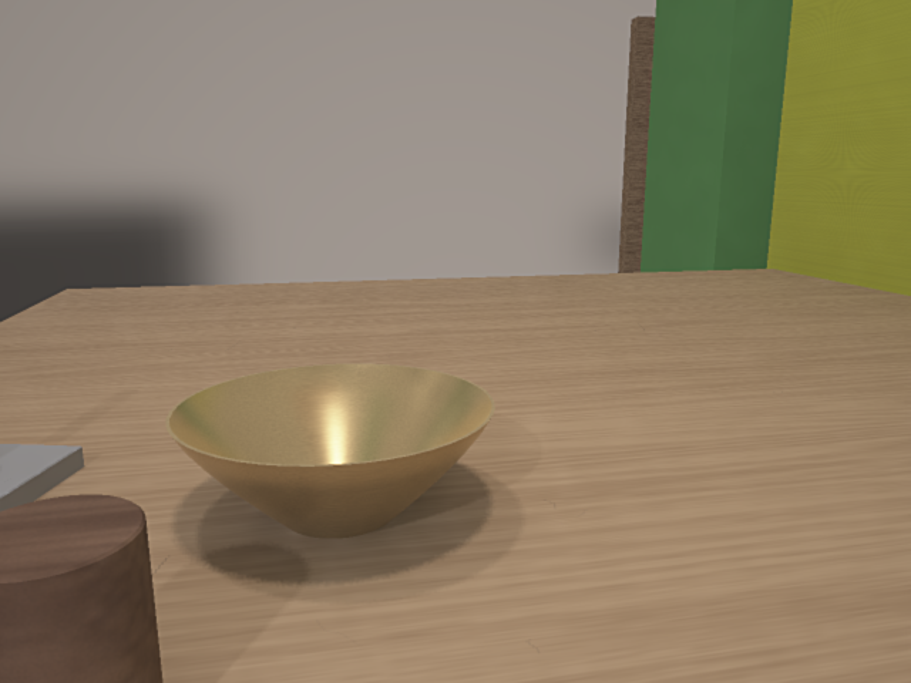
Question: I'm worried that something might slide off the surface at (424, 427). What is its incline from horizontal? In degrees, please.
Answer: 48 degrees.

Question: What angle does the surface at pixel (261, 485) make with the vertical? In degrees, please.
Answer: 38 degrees.

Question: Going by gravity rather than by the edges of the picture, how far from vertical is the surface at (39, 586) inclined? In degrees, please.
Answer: 1 degree.

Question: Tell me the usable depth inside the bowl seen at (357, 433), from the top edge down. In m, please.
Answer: 0.036 m.

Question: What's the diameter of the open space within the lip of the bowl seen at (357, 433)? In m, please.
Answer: 0.105 m.

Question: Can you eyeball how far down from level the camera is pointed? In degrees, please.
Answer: 13 degrees.

